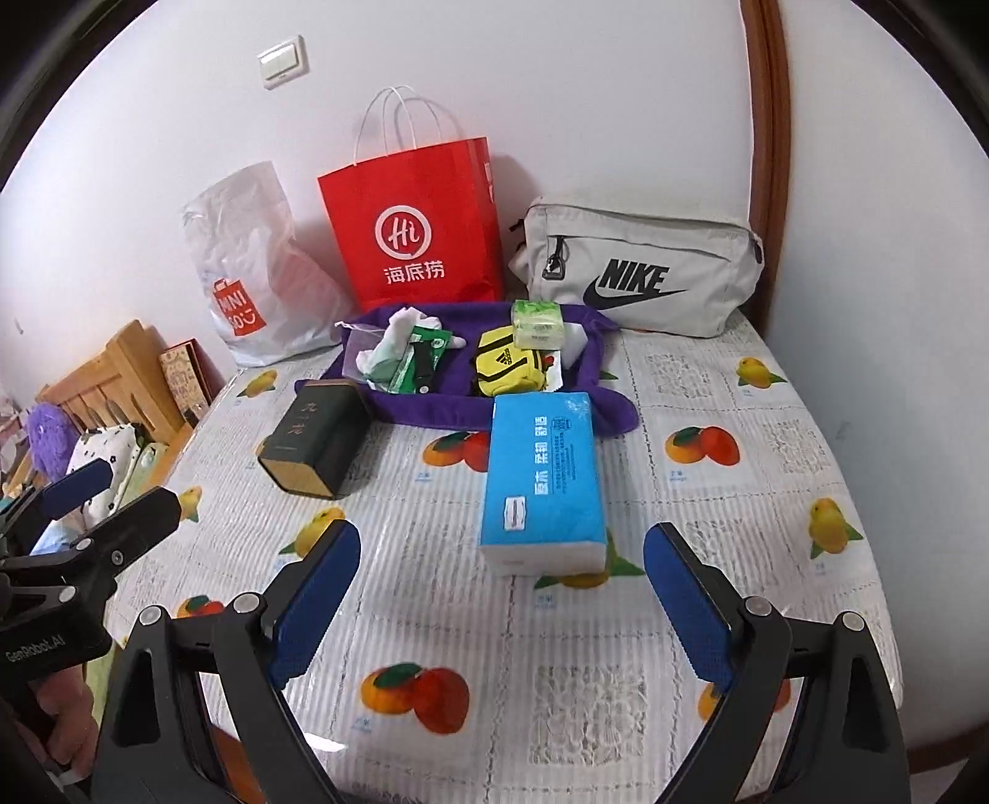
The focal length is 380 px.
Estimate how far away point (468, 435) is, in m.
0.40
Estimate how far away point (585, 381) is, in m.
0.39
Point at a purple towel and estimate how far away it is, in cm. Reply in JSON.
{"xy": [448, 409], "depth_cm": 39.3}
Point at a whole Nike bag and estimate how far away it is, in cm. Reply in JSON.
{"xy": [657, 269], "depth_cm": 44.6}
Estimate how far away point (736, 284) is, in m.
0.44
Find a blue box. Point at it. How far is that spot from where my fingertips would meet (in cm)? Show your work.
Where the fingertips would meet: pixel (505, 525), depth ≈ 12.9 cm
Blue box: pixel (544, 512), depth ≈ 25.8 cm
Ahead = object depth − fingertip depth = 25.8 − 12.9 = 12.9 cm
Right of the fingertips ≈ 2.8 cm
Down from the fingertips ≈ 2.7 cm
Straight-line distance = √(ahead² + right² + down²) = √(12.9² + 2.8² + 2.7²) = 13.5 cm
